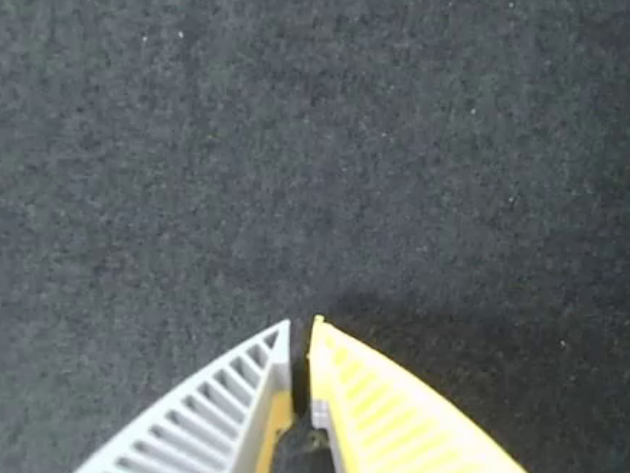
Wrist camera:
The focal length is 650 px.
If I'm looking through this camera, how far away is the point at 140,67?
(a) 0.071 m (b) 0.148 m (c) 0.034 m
b
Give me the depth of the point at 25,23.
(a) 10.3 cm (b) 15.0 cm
b
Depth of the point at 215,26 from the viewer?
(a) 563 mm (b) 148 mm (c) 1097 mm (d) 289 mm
b
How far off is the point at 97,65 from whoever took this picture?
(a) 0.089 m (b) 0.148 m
b
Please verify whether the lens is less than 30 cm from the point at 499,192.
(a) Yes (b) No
a
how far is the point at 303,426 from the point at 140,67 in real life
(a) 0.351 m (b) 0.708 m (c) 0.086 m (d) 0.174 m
c
